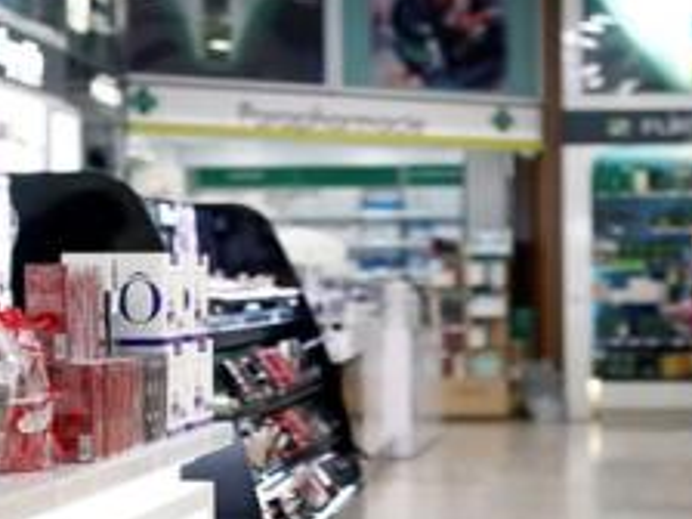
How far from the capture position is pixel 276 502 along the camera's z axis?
7.34 m

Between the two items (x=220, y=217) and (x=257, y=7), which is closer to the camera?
(x=220, y=217)

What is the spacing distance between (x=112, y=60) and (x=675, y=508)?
484 centimetres

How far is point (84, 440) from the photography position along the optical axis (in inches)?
165

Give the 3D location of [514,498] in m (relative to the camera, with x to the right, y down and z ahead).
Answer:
(0.93, 1.32, 13.19)

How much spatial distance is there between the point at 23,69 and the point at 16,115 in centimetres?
27

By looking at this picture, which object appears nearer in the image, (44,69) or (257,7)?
(44,69)

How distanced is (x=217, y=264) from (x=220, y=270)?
4cm

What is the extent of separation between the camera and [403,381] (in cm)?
1651

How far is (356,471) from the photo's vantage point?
9.10m

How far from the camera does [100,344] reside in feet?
14.9

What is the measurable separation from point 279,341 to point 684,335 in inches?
498

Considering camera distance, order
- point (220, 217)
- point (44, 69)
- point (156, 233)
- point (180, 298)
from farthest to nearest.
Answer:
point (44, 69), point (220, 217), point (156, 233), point (180, 298)

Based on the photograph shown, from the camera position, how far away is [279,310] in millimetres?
8492

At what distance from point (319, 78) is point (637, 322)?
12.3 feet

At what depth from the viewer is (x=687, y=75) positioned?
20915mm

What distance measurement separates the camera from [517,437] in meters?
18.5

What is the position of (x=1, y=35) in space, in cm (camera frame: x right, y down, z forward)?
(-173, -112, 1201)

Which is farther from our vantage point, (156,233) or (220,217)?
(220,217)

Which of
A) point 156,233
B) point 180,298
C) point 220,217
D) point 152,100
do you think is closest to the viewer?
point 180,298

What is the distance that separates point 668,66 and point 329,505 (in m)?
13.3

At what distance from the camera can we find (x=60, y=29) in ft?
44.4

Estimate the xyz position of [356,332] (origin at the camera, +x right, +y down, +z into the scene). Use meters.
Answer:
(0.07, 0.47, 15.55)
